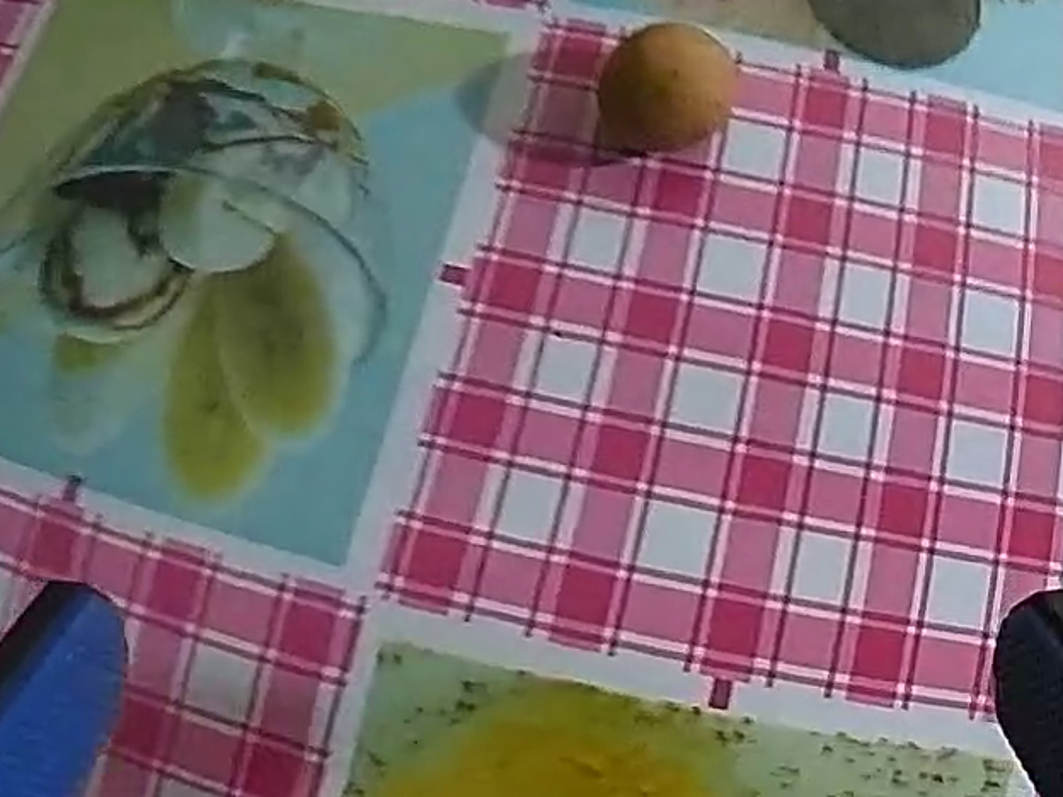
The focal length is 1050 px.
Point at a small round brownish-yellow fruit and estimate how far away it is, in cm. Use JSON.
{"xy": [670, 79], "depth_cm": 19.0}
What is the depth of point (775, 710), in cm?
16.5
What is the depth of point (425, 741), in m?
0.17
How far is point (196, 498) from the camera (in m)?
0.18
